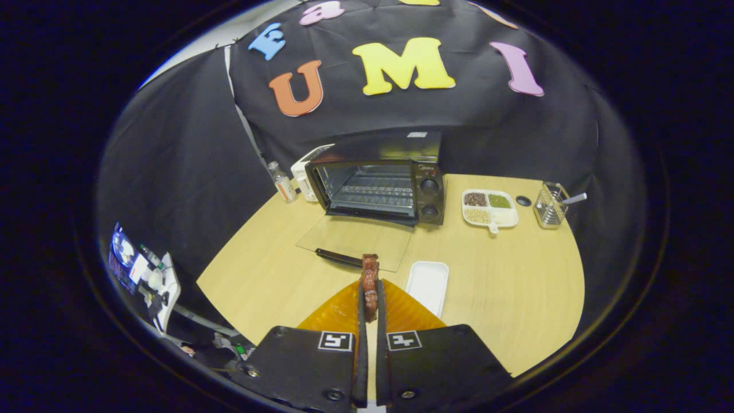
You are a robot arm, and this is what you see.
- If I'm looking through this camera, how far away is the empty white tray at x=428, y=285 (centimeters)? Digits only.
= 29.4
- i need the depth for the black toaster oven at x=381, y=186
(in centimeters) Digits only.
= 55.2
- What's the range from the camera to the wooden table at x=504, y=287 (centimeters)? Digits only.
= 25.6
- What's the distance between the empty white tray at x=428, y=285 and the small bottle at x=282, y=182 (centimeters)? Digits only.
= 63.2
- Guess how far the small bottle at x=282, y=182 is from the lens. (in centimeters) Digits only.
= 64.5
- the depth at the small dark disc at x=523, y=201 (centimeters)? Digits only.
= 42.2
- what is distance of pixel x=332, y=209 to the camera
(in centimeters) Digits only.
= 54.2
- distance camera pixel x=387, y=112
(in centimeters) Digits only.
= 61.8
